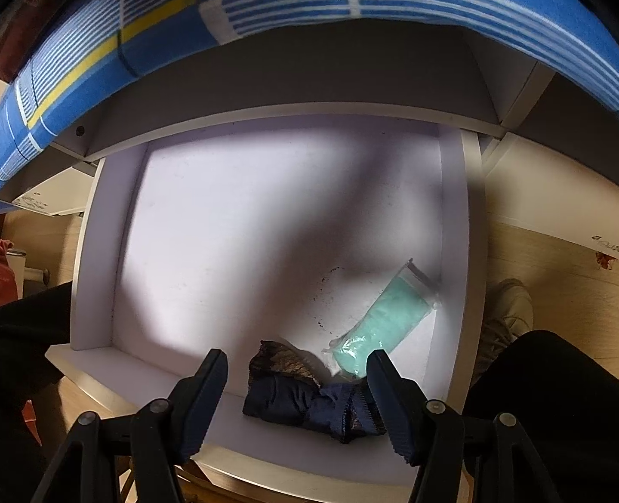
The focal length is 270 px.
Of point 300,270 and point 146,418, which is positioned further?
point 300,270

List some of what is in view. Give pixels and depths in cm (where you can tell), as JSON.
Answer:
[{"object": "white drawer", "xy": [100, 240], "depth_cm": 27.7}, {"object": "clear wrapper", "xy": [389, 322]}]

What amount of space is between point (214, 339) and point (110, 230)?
221 mm

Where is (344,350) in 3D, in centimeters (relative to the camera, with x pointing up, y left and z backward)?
(-8.3, -3.1, -21.1)

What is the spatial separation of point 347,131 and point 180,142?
233mm

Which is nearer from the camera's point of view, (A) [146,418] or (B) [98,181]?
(A) [146,418]

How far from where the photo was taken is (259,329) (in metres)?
0.258

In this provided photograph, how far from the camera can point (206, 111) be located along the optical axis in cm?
20.2

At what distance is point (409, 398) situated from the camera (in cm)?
7.8

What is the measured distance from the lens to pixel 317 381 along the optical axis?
219 millimetres

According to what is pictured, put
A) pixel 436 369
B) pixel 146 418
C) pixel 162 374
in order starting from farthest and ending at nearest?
pixel 162 374 → pixel 436 369 → pixel 146 418

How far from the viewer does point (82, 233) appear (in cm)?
25.1

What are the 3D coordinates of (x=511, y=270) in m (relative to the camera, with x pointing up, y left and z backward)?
(-0.018, -0.313, -0.319)

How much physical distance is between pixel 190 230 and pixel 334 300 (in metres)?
0.189

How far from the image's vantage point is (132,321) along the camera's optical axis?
294mm

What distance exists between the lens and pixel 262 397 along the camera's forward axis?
0.205m

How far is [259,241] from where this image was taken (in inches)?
10.79

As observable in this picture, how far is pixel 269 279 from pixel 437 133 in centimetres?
25.1
